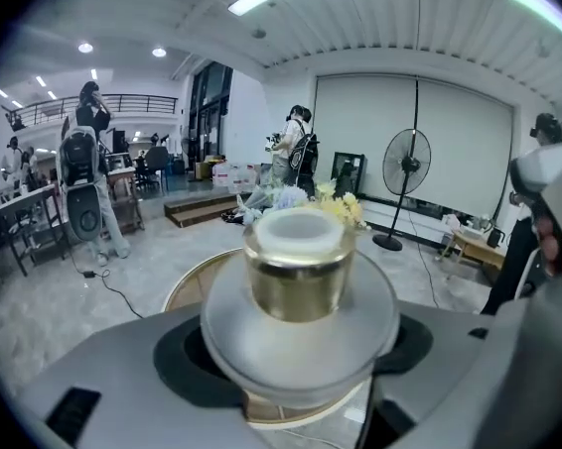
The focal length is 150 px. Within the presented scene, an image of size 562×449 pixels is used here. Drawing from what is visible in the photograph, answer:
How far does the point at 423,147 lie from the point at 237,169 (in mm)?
2827

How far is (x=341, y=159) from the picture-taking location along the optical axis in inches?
68.76

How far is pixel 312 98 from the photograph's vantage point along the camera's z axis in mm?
2227

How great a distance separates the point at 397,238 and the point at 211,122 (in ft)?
19.759

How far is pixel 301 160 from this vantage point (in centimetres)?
153.5

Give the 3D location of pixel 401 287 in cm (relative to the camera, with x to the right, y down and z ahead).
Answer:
(98.1, 52.9, 96.4)

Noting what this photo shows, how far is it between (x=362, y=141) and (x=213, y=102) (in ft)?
16.192

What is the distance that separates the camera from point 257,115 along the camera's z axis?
2.877 meters

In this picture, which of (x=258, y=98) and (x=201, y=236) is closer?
(x=201, y=236)

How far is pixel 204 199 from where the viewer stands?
228.2 cm

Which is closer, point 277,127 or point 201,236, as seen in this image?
point 201,236

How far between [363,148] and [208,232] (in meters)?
2.588

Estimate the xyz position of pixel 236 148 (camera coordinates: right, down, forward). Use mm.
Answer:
(-1126, -1908, 3503)

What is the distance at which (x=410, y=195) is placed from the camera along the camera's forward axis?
5.761ft

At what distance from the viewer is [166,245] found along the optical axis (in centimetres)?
136.6

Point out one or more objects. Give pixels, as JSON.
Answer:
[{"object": "small container", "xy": [296, 267]}]

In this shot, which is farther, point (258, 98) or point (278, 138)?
point (258, 98)

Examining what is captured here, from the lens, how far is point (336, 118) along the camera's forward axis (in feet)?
7.183
